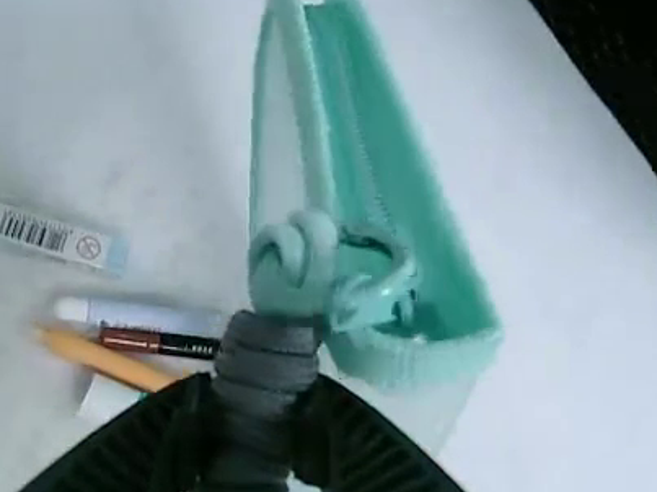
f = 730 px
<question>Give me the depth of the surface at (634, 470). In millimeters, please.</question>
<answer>Its depth is about 414 mm.</answer>
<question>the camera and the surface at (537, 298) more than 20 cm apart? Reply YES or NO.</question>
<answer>YES</answer>
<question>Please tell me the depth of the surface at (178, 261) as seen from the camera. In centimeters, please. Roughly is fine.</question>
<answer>That's 34 cm.</answer>
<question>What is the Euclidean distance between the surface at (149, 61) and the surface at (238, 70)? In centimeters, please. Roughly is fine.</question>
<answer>Roughly 5 cm.</answer>
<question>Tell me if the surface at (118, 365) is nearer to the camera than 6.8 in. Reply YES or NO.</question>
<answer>NO</answer>
